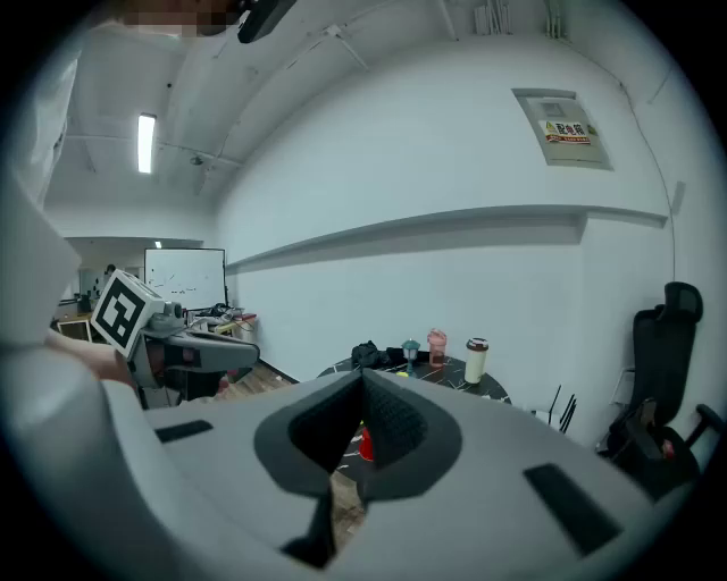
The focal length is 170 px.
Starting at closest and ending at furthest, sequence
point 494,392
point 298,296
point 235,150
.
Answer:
point 494,392 < point 298,296 < point 235,150

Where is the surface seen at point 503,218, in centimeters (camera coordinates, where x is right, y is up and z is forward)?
(73.6, 36.5, 70.7)

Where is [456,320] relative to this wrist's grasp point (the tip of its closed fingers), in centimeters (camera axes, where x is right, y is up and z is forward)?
(52.7, -12.7, 76.8)

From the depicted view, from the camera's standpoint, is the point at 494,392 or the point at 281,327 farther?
the point at 281,327

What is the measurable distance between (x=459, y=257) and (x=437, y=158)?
53.7cm

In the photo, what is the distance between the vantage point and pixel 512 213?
25.72 inches

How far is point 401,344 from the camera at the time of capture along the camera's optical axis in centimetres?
105.4

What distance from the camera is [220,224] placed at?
2.606 metres

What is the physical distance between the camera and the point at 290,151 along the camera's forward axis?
1.371 metres

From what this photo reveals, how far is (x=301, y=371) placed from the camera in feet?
5.382

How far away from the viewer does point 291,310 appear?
1648 mm

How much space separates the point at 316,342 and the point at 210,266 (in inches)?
84.61

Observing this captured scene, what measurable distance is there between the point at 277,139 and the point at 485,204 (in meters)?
2.261

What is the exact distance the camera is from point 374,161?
0.909m

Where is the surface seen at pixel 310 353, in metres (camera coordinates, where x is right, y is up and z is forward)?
(-0.492, -0.621, 1.534)

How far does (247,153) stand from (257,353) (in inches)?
125.00

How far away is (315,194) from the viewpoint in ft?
3.886

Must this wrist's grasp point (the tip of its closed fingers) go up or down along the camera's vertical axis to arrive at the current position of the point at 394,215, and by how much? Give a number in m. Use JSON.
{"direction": "up", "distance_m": 0.446}

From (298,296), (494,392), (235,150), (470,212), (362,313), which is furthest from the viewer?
(235,150)

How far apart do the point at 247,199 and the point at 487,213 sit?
2.629 meters

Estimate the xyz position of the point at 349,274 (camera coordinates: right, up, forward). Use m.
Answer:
(-0.096, 0.105, 1.241)

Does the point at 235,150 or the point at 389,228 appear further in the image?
the point at 235,150

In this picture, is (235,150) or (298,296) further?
(235,150)

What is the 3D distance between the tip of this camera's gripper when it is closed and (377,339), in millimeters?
1086

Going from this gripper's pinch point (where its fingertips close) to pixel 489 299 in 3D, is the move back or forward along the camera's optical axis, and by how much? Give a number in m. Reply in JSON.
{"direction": "forward", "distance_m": 0.672}

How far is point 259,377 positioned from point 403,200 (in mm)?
2393

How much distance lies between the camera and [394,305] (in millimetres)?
1067
